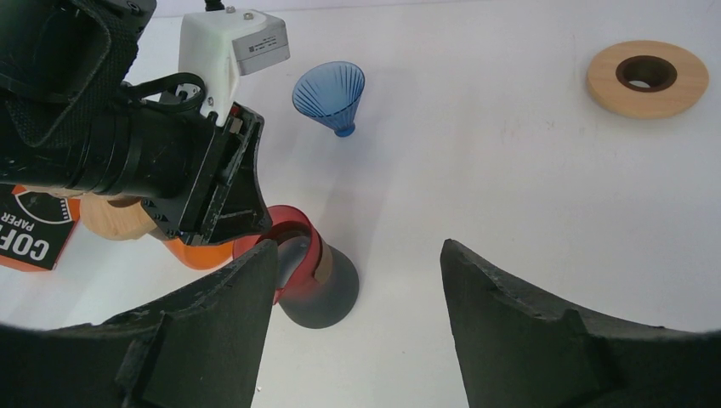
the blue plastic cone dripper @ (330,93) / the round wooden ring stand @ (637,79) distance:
386 mm
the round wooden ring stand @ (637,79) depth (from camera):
449 mm
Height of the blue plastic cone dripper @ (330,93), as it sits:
78 mm
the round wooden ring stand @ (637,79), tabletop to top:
29 mm
